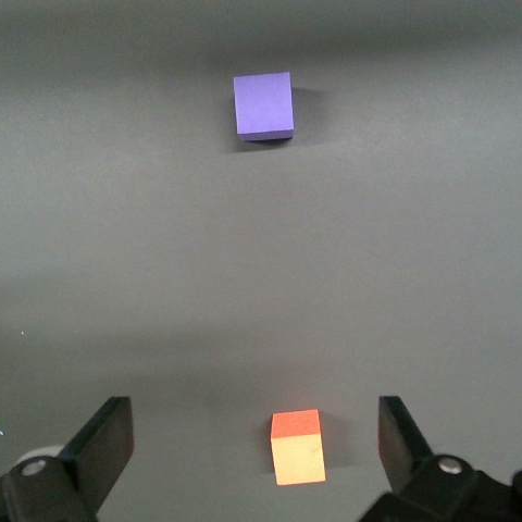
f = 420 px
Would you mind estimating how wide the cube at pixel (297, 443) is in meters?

0.060 m

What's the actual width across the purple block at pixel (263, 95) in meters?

0.060 m

